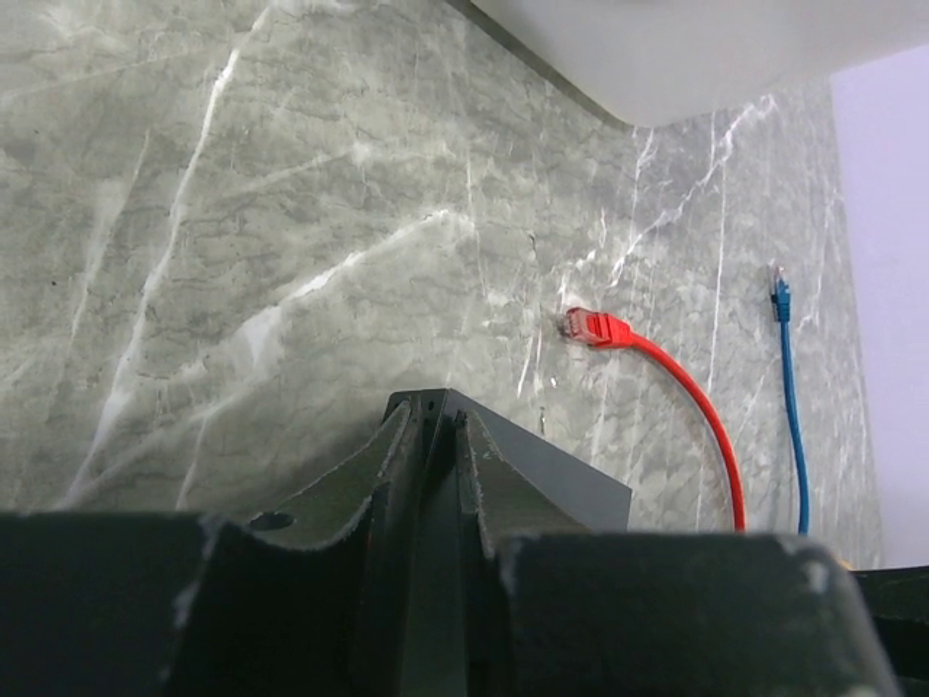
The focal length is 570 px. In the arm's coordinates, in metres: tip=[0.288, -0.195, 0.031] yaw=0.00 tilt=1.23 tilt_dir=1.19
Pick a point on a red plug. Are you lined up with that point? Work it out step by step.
Red plug: pixel (598, 330)
Where the gripper would land if lowered vertically: (427, 420)
Gap right in the image ≈ 0.109 m
Gap up in the image ≈ 0.044 m
Image right, in the arm's axes = (cos(yaw), sin(yaw)) = (cos(0.00), sin(0.00)) = (1.000, 0.000)
Image up, in the arm's axes = (-sin(yaw), cos(yaw)) = (0.000, 1.000)
Move = gap right × image right + gap up × image up = 0.109 × (1.000, 0.000) + 0.044 × (0.000, 1.000) = (0.109, 0.044) m
Target = tip + move = (0.288, -0.195) + (0.109, 0.044) = (0.397, -0.151) m
Distance to move = √(0.109² + 0.044²) = 0.118 m
Lined up (within 0.02 m)? 0.118 ≥ 0.02, so no
